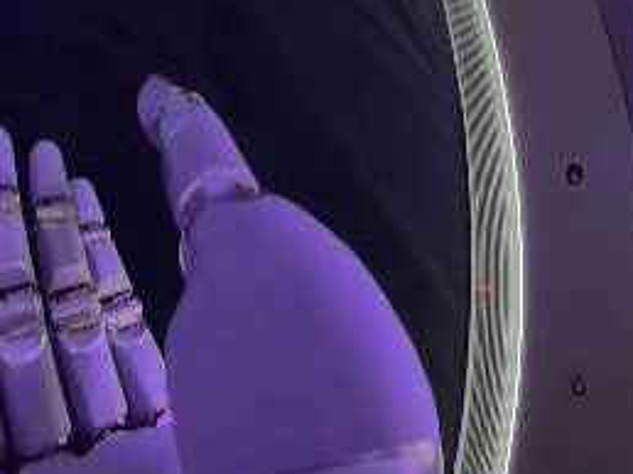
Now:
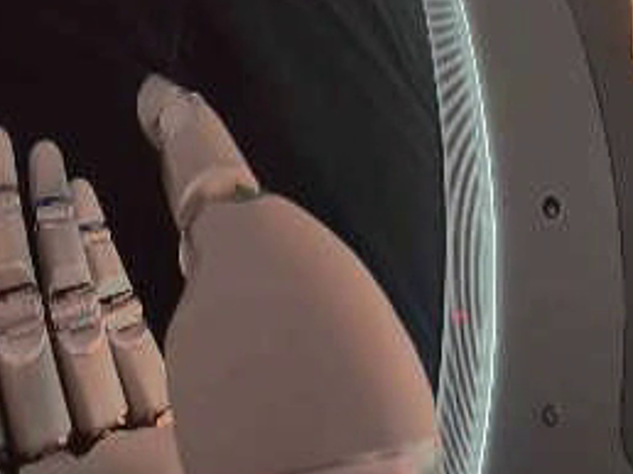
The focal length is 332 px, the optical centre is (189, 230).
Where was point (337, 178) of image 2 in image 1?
[360, 159]
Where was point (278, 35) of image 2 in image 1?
[295, 21]
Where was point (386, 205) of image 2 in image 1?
[409, 182]
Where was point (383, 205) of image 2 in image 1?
[407, 182]
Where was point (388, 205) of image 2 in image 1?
[411, 182]
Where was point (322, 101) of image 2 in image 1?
[342, 84]
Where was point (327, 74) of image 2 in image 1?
[345, 56]
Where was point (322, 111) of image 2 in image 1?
[342, 94]
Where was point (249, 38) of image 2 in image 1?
[266, 26]
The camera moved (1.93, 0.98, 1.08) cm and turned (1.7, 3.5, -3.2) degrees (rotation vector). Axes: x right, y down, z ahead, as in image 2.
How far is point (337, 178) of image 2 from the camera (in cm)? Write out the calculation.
Same point in image 1: (360, 159)
Lens distortion: too large to triangulate
Estimated depth ≈ 89.7 cm
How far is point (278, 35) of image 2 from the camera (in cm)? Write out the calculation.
Same point in image 1: (295, 21)
Lens distortion: too large to triangulate
Estimated depth ≈ 82.9 cm
